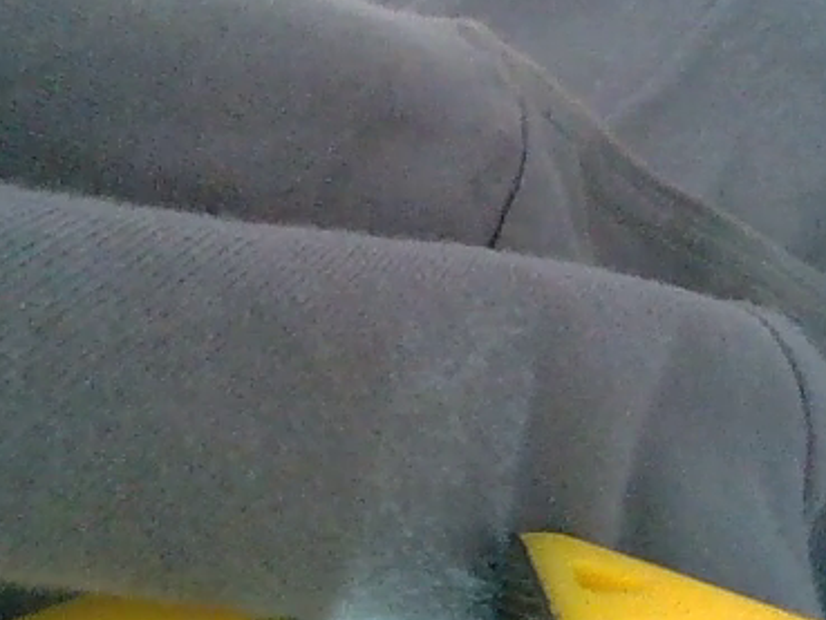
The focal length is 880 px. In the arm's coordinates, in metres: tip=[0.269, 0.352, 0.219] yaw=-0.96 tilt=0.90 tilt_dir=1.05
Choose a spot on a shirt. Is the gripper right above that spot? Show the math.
Shirt: pixel (238, 359)
Where the gripper would land: (397, 581)
Gap right in the picture ≈ 0.003 m
Gap up in the picture ≈ 0.017 m
Picture right, in the arm's axes = (cos(yaw), sin(yaw)) = (cos(-0.96), sin(-0.96)) = (0.574, -0.819)
Picture up, in the arm's axes = (-sin(yaw), cos(yaw)) = (0.819, 0.574)
Move = gap right × picture right + gap up × picture up = 0.003 × (0.574, -0.819) + 0.017 × (0.819, 0.574) = (0.016, 0.007) m
Goal = tip + move = (0.269, 0.352) + (0.016, 0.007) = (0.285, 0.359) m
Distance to move = √(0.016² + 0.007²) = 0.017 m
Lined up (within 0.02 m)? 0.017 < 0.02, so yes
